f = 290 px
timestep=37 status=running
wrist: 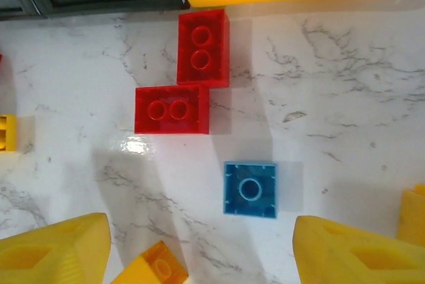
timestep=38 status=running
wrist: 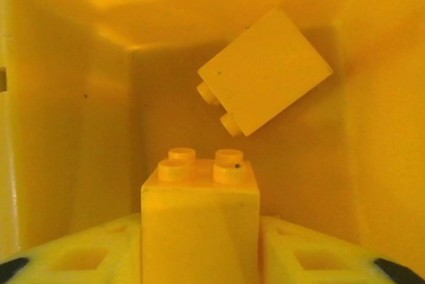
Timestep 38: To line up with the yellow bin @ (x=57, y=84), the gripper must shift left.
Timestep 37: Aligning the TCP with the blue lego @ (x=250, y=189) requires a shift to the right.
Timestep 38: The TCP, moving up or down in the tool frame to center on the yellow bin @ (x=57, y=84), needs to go 4.0 centimetres up.
